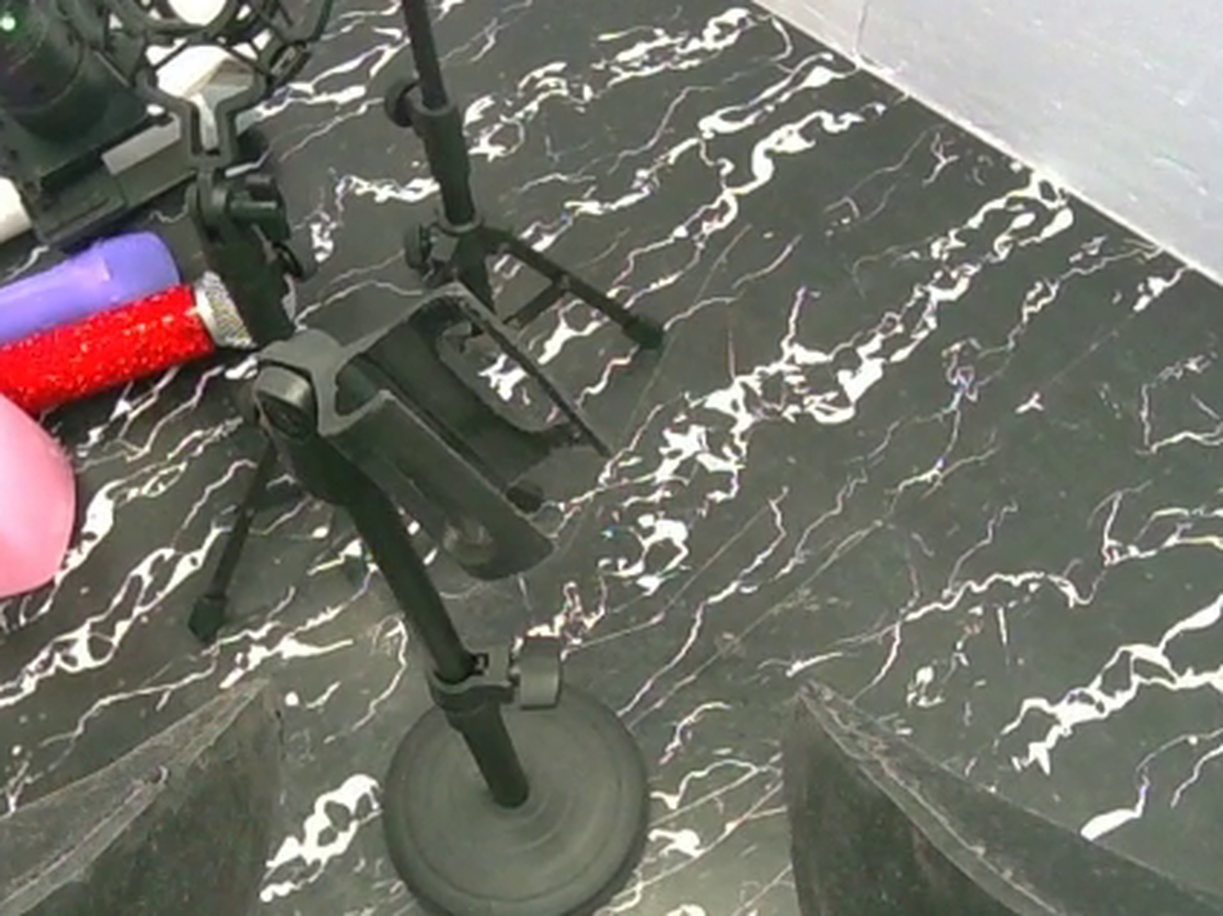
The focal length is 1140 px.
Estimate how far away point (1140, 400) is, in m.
0.566
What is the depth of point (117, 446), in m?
0.617
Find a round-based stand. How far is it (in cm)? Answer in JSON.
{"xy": [495, 868], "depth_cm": 46.5}
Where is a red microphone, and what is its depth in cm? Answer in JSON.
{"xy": [53, 368], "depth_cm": 60.7}
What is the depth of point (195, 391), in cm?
63.0
